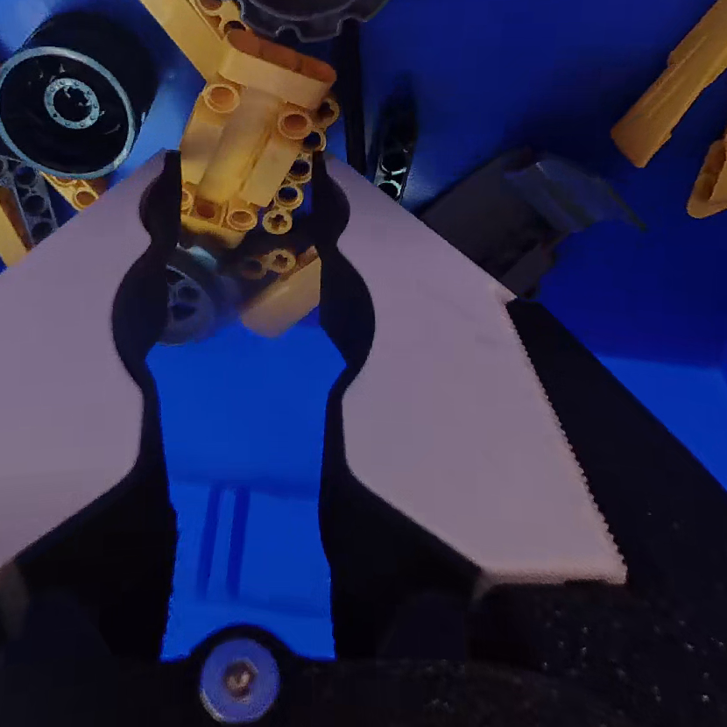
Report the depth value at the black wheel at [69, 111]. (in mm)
about 137 mm
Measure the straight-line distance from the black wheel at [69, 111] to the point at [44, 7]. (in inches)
about 0.9 in
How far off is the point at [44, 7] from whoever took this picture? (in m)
about 0.131 m
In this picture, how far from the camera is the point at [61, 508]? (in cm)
about 6.8 cm
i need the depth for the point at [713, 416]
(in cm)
about 20.6 cm
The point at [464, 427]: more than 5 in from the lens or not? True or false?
false
